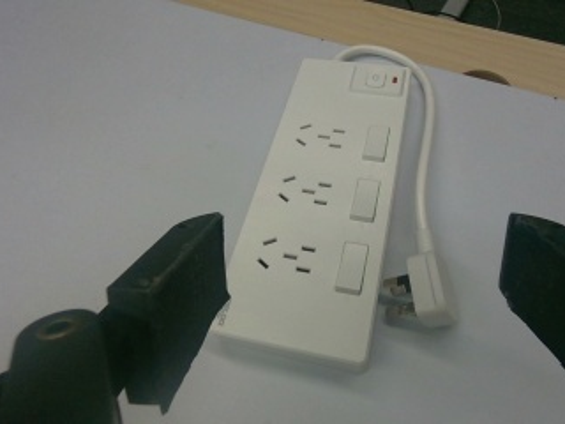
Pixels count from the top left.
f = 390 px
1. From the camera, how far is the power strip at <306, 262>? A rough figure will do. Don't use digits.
Twenty-one centimetres.
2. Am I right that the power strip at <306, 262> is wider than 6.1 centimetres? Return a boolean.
True
